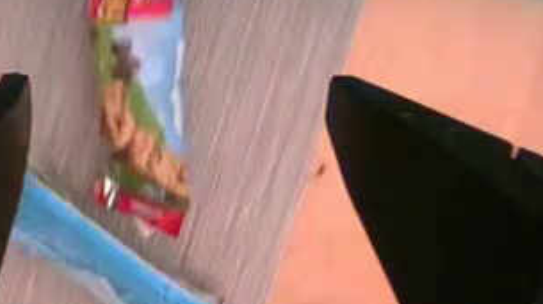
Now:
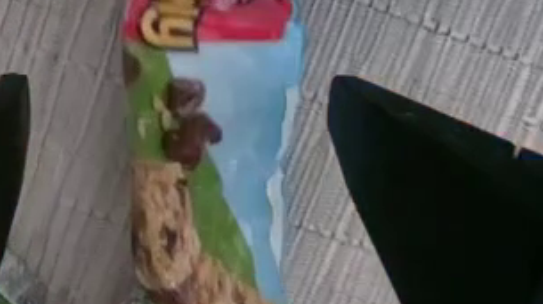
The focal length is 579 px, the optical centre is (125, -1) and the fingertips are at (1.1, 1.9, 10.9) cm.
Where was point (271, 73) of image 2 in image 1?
[168, 33]
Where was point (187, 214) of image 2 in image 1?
[126, 107]
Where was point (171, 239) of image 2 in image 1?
[119, 123]
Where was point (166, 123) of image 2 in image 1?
[113, 62]
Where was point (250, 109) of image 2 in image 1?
[157, 52]
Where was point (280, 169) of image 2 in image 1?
[177, 85]
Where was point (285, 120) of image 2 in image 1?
[178, 58]
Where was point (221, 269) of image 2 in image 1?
[146, 133]
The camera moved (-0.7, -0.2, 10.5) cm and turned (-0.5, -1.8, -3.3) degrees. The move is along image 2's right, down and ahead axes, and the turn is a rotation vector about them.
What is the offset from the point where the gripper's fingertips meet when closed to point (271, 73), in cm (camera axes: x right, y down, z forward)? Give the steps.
Same point in image 1: (168, 33)
Lens distortion: small
With the camera's turn undone = (168, 33) rotated by (0.5, 1.8, 3.3) degrees = (184, 31)
Shift in x = 184 - 271 = -87 px
Pixels from centre = 184 - 125 = 59 px
Depth = (focal length × move right - pixels from centre × move ahead) / shift = (579 × (-0.7) - 59 × 10.5) / (-87) = (-405.3 - 619.5) / (-87) = -1024.8 / (-87) = 11.8 cm
Right of the camera = (x - centre x) × depth / focal length = (271 - 125) × 11.8 / 579 = 3.0 cm
Down from the camera = (y - centre y) × depth / focal length = (73 - (-1)) × 11.8 / 579 = 1.5 cm
Offset = (right, down, depth) - fingertips = (3.0, 1.5, 11.8) - (1.1, 1.9, 10.9) = (1.9, -0.4, 0.9) cm
Is that point where the fingertips would close? maybe
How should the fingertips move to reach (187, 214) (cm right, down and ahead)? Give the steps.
Same point in image 1: (126, 107)
Lens distortion: small
With the camera's turn undone = (126, 107) rotated by (0.5, 1.8, 3.3) degrees = (138, 102)
Shift in y = 102 - 214 = -112 px
Pixels from centre = 102 - (-1) = 103 px
Depth = (focal length × move down - pixels from centre × move ahead) / shift = (579 × (-0.2) - 103 × 10.5) / (-112) = (-115.8 - 1081.5) / (-112) = -1197.3 / (-112) = 10.7 cm
Right of the camera = (x - centre x) × depth / focal length = (187 - 125) × 10.7 / 579 = 1.1 cm
Down from the camera = (y - centre y) × depth / focal length = (214 - (-1)) × 10.7 / 579 = 4.0 cm
Offset = (right, down, depth) - fingertips = (1.1, 4.0, 10.7) - (1.1, 1.9, 10.9) = (0.0, 2.1, -0.2) cm
Is that point where the fingertips would close? no
